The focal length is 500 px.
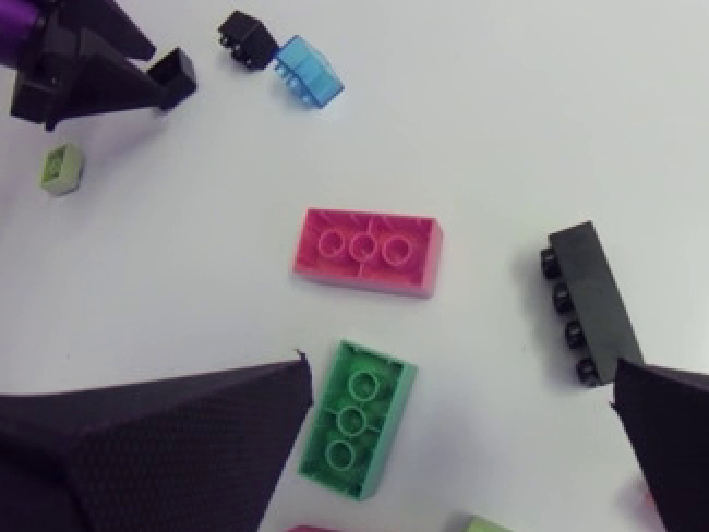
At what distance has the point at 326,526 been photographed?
215 mm

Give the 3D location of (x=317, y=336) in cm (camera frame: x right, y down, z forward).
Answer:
(-1.9, 3.4, 24.1)

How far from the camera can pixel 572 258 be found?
177 millimetres

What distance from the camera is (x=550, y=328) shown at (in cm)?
20.2

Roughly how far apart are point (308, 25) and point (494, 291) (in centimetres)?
21.8

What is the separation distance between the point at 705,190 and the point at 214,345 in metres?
0.26

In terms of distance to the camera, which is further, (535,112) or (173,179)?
(173,179)

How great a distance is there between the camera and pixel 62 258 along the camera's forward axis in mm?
338

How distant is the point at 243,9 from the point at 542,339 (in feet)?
1.03

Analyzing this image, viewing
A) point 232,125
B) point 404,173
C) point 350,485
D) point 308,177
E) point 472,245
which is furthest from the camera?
point 232,125

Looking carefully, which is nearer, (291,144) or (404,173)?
(404,173)

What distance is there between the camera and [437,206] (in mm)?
237

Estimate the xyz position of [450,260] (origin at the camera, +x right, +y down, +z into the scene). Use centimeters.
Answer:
(4.4, -0.2, 22.7)

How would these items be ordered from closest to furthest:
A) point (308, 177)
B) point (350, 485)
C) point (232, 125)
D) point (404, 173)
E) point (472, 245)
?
point (350, 485), point (472, 245), point (404, 173), point (308, 177), point (232, 125)

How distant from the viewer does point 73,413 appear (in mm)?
56

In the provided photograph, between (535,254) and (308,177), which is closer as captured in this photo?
(535,254)

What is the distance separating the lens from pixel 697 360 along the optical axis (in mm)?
173

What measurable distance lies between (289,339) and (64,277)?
20.9 centimetres

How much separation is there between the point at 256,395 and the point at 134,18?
45.4 cm

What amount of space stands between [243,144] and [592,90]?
20.3 centimetres

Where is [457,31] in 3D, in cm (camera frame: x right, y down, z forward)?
(5.5, -13.7, 26.3)

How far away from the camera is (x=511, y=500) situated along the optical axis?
18.8 cm

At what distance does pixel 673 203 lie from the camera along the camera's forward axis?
194 mm
